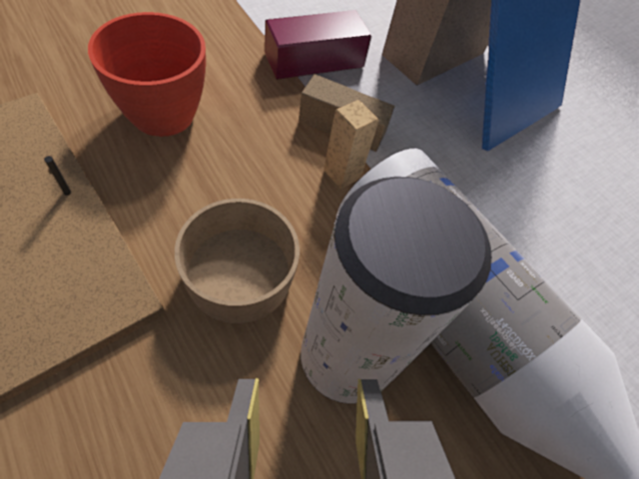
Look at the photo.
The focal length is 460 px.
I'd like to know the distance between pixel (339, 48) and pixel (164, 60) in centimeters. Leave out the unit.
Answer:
13.5
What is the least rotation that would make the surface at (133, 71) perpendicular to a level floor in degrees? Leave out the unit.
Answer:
16
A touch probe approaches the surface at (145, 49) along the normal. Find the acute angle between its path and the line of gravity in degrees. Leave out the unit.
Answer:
78
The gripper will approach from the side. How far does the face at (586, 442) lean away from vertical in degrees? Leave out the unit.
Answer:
40
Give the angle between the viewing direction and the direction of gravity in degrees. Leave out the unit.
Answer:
32
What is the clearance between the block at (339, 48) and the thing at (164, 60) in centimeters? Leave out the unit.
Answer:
6.1
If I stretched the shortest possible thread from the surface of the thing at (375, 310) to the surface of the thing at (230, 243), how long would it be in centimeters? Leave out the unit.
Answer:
2.0
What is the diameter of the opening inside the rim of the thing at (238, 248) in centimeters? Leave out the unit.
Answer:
6.3
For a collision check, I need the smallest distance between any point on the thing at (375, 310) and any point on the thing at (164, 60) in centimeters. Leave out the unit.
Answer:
15.8
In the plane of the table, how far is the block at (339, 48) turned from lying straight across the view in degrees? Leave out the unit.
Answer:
20
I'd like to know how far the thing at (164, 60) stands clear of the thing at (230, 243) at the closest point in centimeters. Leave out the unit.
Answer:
7.8
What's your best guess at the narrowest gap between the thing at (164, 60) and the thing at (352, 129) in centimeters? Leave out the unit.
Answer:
9.1
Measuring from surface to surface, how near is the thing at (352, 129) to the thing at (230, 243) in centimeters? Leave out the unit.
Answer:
6.2
